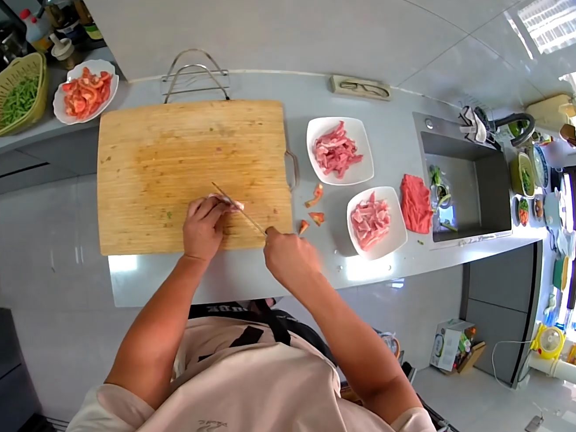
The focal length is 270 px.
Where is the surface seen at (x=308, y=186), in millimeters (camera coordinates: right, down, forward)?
(52, -72, 657)

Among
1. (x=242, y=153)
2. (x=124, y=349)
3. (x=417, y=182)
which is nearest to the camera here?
(x=124, y=349)

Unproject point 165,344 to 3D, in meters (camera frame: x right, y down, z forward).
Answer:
(-0.170, 0.184, 0.323)

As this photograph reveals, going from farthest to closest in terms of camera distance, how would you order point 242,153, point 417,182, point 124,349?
point 417,182, point 242,153, point 124,349

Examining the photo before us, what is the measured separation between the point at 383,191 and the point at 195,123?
49.4 cm

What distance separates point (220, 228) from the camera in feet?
1.809

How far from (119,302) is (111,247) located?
0.456 feet

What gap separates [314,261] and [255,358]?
19.3 centimetres

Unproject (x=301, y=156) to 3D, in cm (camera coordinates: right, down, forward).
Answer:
(3.4, -14.4, 65.0)

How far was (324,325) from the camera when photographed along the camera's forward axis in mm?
407

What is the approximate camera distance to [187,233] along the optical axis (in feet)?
1.692

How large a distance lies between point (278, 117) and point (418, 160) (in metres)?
0.459

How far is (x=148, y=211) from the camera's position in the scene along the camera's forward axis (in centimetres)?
54.3

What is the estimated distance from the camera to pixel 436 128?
0.798 metres

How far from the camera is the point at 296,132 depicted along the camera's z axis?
67.0 cm

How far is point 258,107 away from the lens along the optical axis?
62.0 centimetres

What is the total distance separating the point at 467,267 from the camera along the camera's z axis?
173.9cm

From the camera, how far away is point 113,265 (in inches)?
69.17

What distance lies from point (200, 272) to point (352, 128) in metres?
0.502

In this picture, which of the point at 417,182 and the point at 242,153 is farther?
the point at 417,182

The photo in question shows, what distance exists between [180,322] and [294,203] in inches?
15.00
